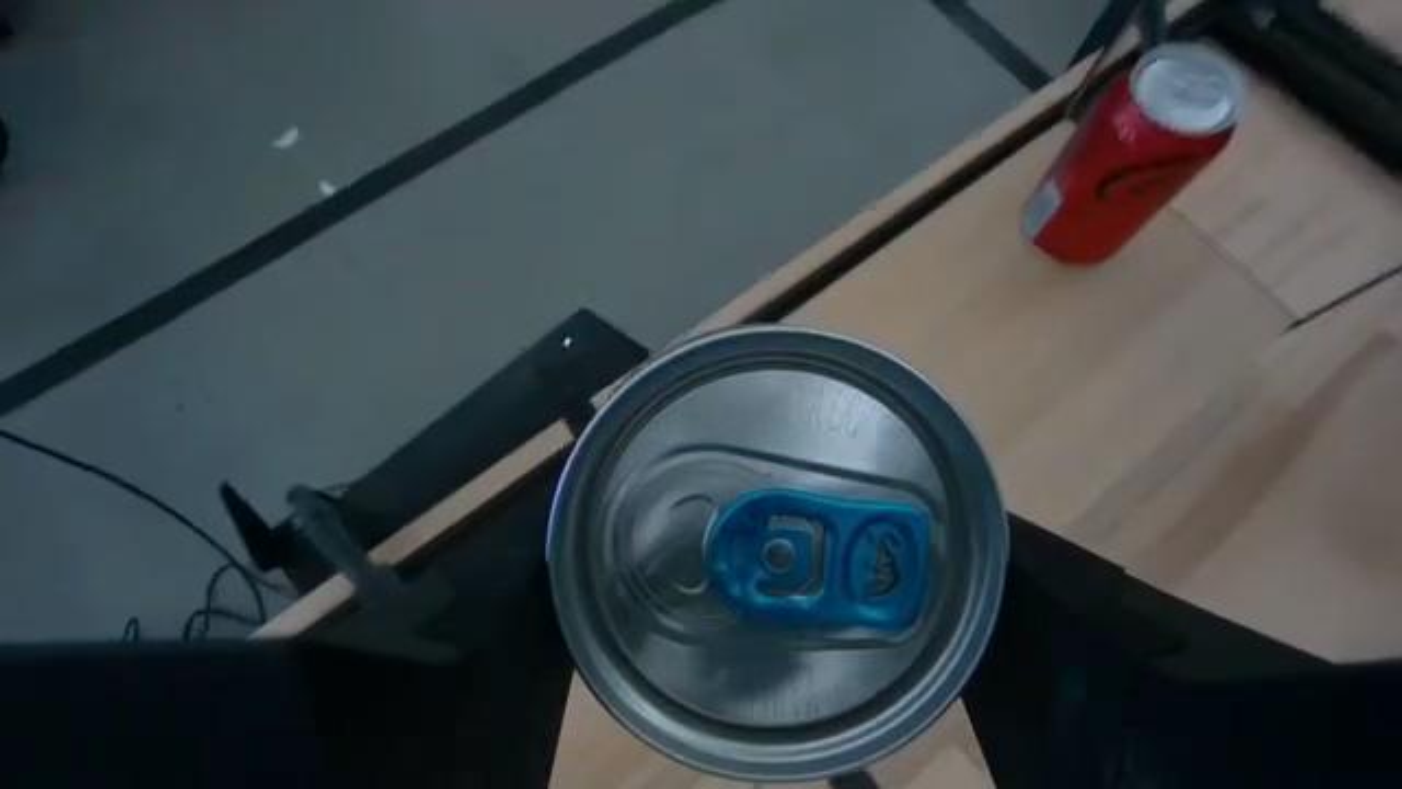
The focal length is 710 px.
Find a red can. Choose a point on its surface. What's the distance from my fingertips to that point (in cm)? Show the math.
Where the fingertips would meet: at (771, 526), depth ≈ 11.0 cm
Red can: at (1151, 134), depth ≈ 34.6 cm
Ahead = object depth − fingertip depth = 34.6 − 11.0 = 23.6 cm
Right of the fingertips ≈ 21.0 cm
Down from the fingertips ≈ -15.1 cm
Total distance = √(ahead² + right² + down²) = √(23.6² + 21.0² + (-15.1)²) = 35.0 cm
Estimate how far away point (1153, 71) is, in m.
0.35
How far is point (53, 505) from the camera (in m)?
1.28
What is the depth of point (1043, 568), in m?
0.08
